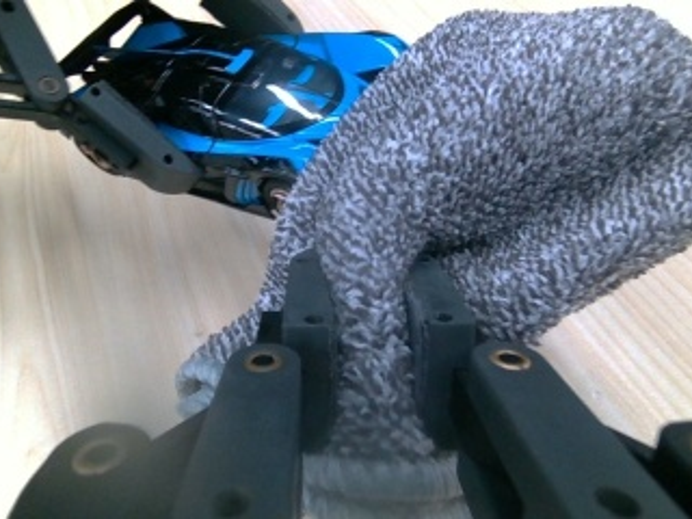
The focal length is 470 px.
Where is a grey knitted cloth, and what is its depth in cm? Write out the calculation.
Position in the image: (543, 154)
Edges: (335, 131), (546, 327)
Apparent size = √((546 - 335)² + (327 - 131)²) = 288 px
Physical size ≈ 5.8 cm
Depth = focal length × physical size / apparent size = 470 × 5.8 / 288 = 9.5 cm
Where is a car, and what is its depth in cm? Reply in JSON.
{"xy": [245, 98], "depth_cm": 14.7}
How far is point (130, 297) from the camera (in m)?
0.226
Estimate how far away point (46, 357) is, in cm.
21.5
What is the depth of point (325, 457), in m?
0.084
